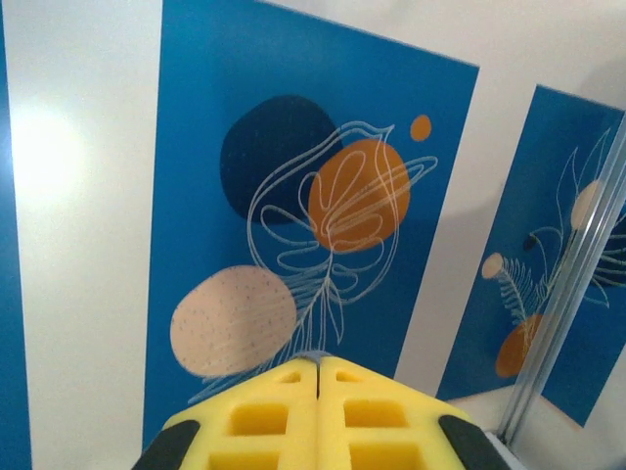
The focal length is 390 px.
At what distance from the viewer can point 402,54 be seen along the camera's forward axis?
0.480 meters

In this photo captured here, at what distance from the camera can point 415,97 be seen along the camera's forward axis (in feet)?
1.670

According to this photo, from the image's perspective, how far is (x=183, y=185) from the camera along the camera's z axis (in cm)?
42.8

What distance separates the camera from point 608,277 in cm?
74.9

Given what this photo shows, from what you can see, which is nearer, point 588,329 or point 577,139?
point 577,139

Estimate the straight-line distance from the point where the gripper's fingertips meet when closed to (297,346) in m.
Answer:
0.500

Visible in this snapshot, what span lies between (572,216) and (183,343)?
0.739 m

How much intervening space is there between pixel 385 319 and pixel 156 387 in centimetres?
35.5

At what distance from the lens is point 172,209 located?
43.2cm

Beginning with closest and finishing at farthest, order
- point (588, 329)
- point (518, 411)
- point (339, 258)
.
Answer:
1. point (339, 258)
2. point (588, 329)
3. point (518, 411)

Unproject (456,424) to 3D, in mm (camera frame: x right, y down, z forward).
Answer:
(23, 31, 61)

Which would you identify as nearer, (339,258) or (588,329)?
(339,258)

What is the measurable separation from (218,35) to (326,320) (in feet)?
1.315

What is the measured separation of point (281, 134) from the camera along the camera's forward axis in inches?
17.83

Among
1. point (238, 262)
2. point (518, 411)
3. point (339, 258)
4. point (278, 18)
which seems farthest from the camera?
point (518, 411)

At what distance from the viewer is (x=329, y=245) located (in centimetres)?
53.5

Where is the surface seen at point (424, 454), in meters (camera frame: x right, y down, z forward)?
(0.017, 0.033, 0.057)

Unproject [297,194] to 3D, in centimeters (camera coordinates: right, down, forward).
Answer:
(-2.0, -5.1, 48.9)

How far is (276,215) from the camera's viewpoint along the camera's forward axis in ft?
1.598

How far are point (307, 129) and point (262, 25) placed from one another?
121 millimetres

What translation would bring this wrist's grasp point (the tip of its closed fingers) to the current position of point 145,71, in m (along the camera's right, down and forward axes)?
(-0.167, -0.195, 0.282)

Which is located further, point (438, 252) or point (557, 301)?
point (557, 301)

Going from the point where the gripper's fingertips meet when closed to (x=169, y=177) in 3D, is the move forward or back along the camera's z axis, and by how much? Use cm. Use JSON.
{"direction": "forward", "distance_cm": 32.6}

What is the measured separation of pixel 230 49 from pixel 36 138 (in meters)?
0.206

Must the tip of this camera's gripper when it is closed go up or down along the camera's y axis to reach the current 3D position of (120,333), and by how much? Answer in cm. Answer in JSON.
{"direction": "down", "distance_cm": 8.4}

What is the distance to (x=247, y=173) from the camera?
453 millimetres

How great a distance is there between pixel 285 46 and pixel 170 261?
277mm
